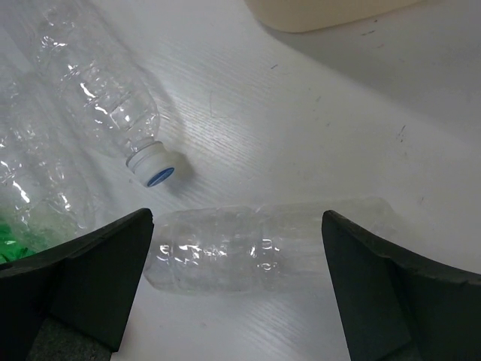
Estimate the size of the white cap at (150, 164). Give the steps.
True size ~ 3.0 cm
Edges: (141, 149), (161, 182)
Apparent size = sqrt((161 - 141)**2 + (182 - 149)**2) = 39 px
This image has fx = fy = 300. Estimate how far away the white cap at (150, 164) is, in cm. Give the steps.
Distance from the camera = focal length * true size / apparent size = 300 * 3.0 / 39 = 23.1 cm
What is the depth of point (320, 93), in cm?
24.3
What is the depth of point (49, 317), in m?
0.073
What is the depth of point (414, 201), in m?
0.230
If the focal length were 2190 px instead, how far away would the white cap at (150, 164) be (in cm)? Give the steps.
Distance from the camera = focal length * true size / apparent size = 2190 * 3.0 / 39 = 168.5 cm
